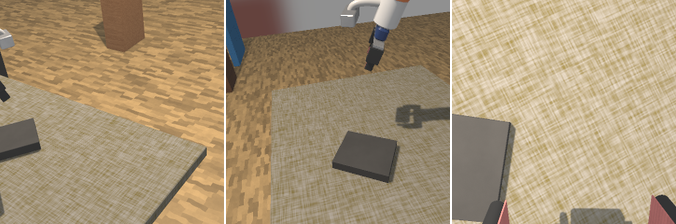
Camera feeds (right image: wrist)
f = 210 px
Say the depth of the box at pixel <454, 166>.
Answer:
Approximately 0.249 metres.
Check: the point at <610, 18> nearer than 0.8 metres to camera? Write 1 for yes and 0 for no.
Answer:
1
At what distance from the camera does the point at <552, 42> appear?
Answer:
Around 0.314 metres.
